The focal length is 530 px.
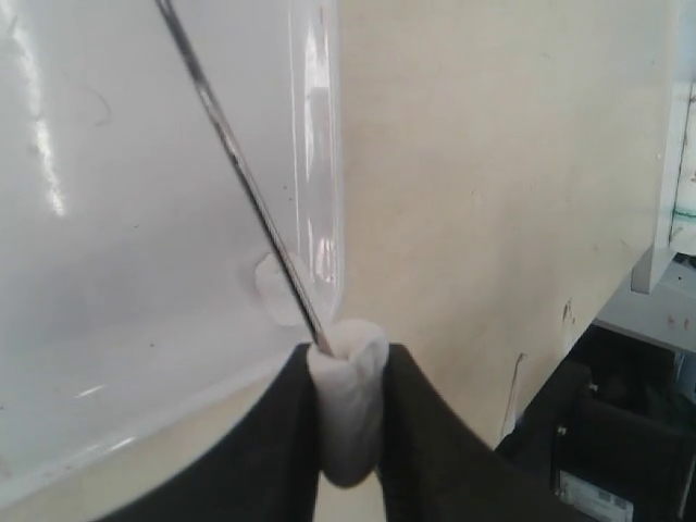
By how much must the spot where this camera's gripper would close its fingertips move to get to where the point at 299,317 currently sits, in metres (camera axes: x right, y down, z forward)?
(-0.022, 0.002, 0.107)

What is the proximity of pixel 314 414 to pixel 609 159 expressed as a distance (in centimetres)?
51.4

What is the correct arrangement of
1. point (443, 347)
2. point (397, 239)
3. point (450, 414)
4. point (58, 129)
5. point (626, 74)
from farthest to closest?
point (626, 74) → point (443, 347) → point (397, 239) → point (58, 129) → point (450, 414)

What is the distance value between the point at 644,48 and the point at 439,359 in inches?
17.03

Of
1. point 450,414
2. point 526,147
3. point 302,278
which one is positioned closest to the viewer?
point 450,414

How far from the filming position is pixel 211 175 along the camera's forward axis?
18.7 centimetres

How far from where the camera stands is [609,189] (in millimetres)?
539

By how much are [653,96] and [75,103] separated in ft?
2.060

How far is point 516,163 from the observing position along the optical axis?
1.217 feet

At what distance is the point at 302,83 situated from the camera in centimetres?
21.2

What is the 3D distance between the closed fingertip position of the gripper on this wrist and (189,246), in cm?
9.0

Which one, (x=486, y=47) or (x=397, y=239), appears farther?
(x=486, y=47)

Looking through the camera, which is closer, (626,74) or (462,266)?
(462,266)

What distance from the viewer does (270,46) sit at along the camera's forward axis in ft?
0.652

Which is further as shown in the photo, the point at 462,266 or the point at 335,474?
the point at 462,266

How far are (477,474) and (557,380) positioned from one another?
45.7cm

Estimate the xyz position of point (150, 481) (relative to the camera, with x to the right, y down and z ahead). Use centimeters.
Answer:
(-6.7, 8.4, 18.6)

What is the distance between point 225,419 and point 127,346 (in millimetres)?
54

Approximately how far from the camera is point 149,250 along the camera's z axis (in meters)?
0.174

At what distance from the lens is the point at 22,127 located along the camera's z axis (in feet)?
0.470

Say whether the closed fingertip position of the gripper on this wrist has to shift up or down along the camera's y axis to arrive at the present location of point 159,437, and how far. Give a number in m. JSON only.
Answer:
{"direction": "down", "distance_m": 0.037}

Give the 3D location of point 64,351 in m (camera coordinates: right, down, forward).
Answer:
(-0.083, 0.034, 0.158)

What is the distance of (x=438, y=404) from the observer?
0.294ft

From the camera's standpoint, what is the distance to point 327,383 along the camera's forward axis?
3.85 inches

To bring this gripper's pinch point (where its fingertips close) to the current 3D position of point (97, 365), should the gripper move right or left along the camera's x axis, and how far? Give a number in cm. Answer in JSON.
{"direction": "left", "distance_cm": 7.8}

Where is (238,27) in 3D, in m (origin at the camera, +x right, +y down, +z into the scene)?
(-0.038, -0.073, 0.188)

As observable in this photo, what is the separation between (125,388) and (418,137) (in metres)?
0.181
